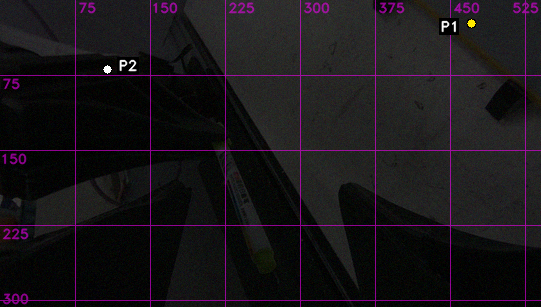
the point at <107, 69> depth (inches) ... 7
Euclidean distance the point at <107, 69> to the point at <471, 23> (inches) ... 10
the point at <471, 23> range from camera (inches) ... 7
